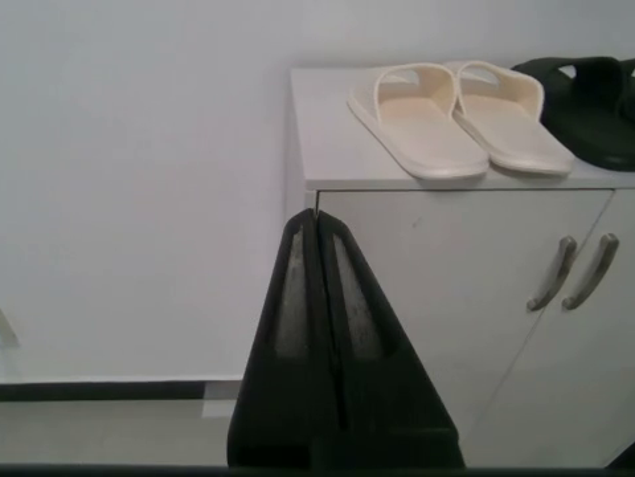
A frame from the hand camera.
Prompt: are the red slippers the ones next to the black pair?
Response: there are no red slippers, the ones beside the black footwear are cream-white.

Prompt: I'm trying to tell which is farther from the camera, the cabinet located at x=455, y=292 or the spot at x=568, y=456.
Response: spot at x=568, y=456

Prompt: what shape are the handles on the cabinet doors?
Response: curved, like shallow arches

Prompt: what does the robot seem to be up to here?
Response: maybe approaching the cabinet or slippers

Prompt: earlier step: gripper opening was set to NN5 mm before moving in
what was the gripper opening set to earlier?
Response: NN5 mm

